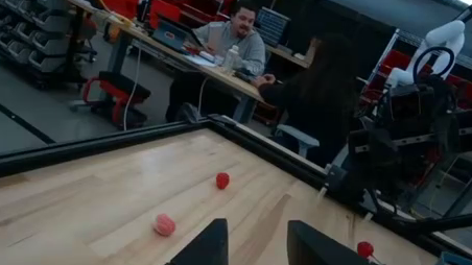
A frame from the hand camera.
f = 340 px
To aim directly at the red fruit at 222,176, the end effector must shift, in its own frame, down.
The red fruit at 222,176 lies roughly 444 mm from the fingertips.
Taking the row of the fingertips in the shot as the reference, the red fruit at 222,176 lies above it.
